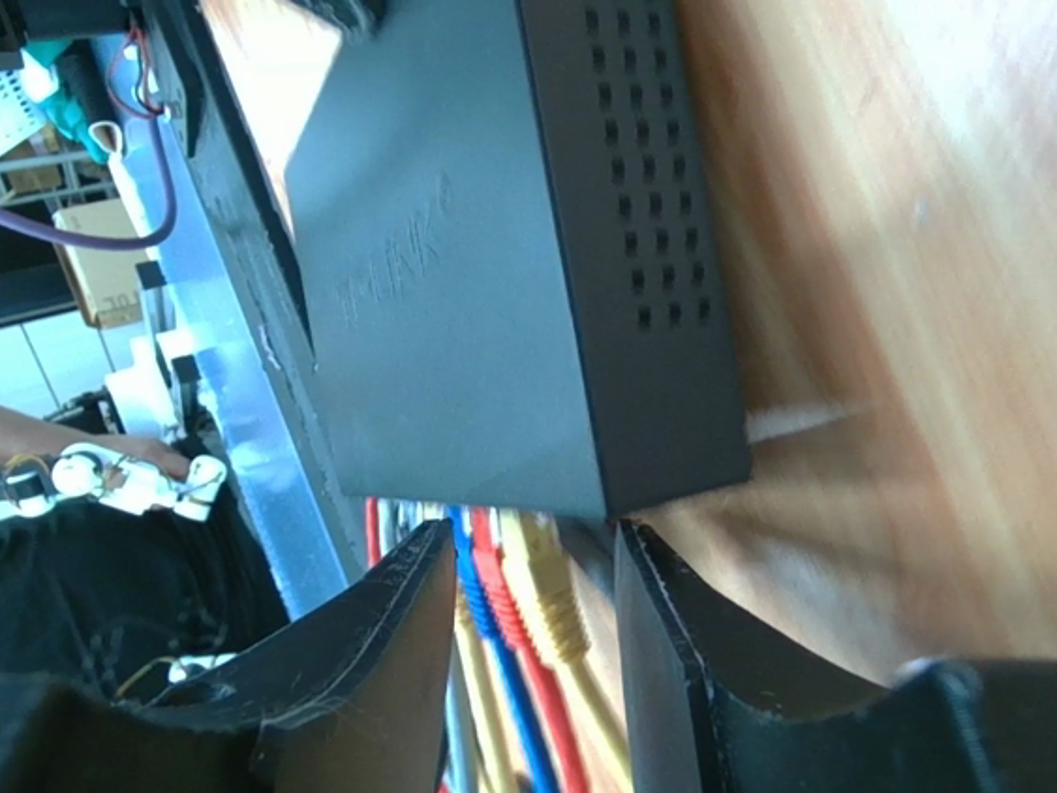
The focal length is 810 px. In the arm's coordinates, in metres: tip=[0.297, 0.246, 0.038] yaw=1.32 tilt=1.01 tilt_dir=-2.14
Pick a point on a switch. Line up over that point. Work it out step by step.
Switch: pixel (494, 264)
Where the gripper would land: (657, 485)
Offset right in the picture ≈ -0.008 m
Offset up in the picture ≈ 0.051 m
Picture right, in the arm's axes = (cos(yaw), sin(yaw)) = (cos(1.32), sin(1.32)) = (0.248, 0.969)
Picture up, in the arm's axes = (-sin(yaw), cos(yaw)) = (-0.969, 0.248)
Move = offset right · picture right + offset up · picture up = -0.008 · (0.248, 0.969) + 0.051 · (-0.969, 0.248) = (-0.051, 0.005) m
New position = tip + move = (0.297, 0.246) + (-0.051, 0.005) = (0.246, 0.251) m
Distance to move = √((-0.051)² + 0.005²) = 0.051 m
Already lined up (within 0.02 m)? 0.051 ≥ 0.02, so no
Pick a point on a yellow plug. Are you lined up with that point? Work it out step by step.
Yellow plug: pixel (552, 587)
Where the gripper would land: (657, 485)
Offset right in the picture ≈ -0.003 m
Offset up in the picture ≈ -0.018 m
Picture right, in the arm's axes = (cos(yaw), sin(yaw)) = (cos(1.32), sin(1.32)) = (0.248, 0.969)
Picture up, in the arm's axes = (-sin(yaw), cos(yaw)) = (-0.969, 0.248)
Move = offset right · picture right + offset up · picture up = -0.003 · (0.248, 0.969) + (-0.018) · (-0.969, 0.248) = (0.017, -0.007) m
New position = tip + move = (0.297, 0.246) + (0.017, -0.007) = (0.314, 0.239) m
Distance to move = √(0.017² + (-0.007)²) = 0.018 m
Lined up (within 0.02 m)? 0.018 < 0.02, so yes
